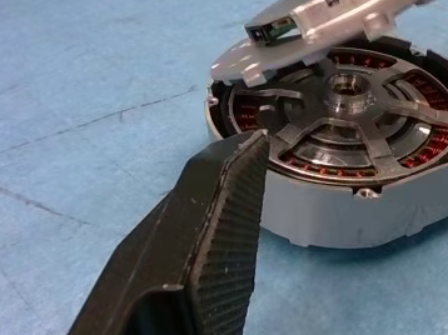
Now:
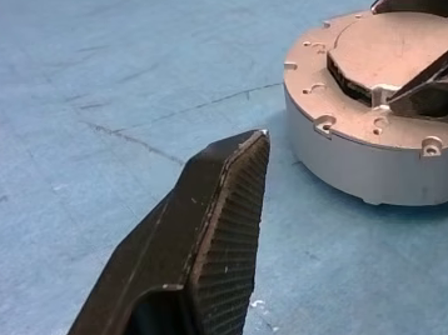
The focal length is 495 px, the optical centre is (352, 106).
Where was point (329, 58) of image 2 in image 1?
moved
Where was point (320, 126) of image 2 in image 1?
moved
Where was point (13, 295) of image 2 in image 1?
out of view
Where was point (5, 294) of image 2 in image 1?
out of view
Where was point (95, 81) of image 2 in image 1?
out of view
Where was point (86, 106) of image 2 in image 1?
out of view
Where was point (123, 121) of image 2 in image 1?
out of view
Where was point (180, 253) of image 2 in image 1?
on the gripper
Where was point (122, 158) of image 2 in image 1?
out of view
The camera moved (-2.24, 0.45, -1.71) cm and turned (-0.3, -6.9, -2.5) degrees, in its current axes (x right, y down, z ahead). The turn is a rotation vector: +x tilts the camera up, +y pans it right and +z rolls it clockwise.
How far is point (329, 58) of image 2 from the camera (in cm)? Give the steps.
Match in image 1: it moved, so can't triangulate
Estimated depth: about 18.1 cm
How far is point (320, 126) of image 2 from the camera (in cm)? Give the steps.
Match in image 1: it moved, so can't triangulate
Estimated depth: about 16.3 cm
